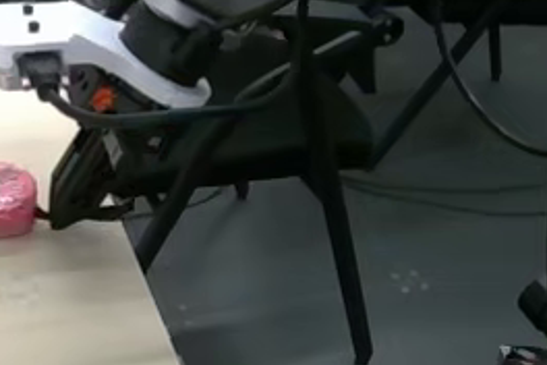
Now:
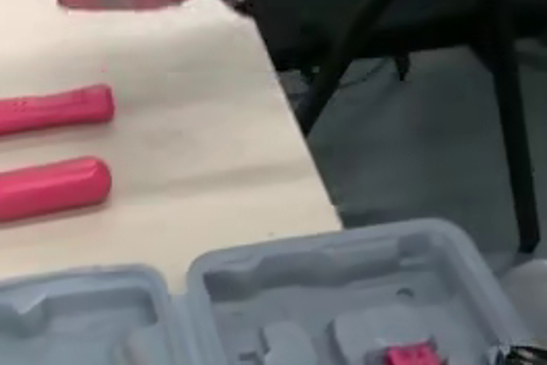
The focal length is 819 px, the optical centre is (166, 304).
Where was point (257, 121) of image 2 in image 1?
[105, 271]
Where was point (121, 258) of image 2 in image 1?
out of view
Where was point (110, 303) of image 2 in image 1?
out of view
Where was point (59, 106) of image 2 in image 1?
out of view
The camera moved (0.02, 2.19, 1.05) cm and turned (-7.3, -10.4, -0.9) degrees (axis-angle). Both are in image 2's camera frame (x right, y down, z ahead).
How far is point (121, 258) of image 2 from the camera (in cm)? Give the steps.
Same point in image 1: out of view, so can't triangulate
Estimated depth ≈ 36.4 cm
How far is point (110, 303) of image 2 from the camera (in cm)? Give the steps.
Same point in image 1: out of view, so can't triangulate
Estimated depth ≈ 33.2 cm
